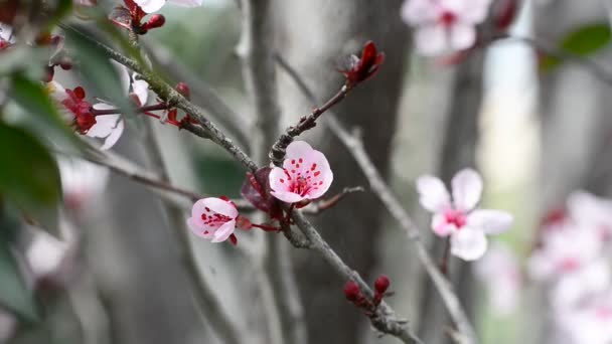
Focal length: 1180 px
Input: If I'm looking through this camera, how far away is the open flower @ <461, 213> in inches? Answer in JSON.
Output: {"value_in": 11.8}
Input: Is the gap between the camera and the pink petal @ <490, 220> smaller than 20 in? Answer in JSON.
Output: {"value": true}
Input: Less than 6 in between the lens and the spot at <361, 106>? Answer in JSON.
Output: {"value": false}
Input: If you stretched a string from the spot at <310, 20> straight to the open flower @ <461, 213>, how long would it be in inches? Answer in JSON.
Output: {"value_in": 3.8}
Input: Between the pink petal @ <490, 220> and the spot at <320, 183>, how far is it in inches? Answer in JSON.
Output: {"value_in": 2.5}
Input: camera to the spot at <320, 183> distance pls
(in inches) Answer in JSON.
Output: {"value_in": 9.6}
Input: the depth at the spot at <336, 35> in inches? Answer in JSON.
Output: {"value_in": 14.3}
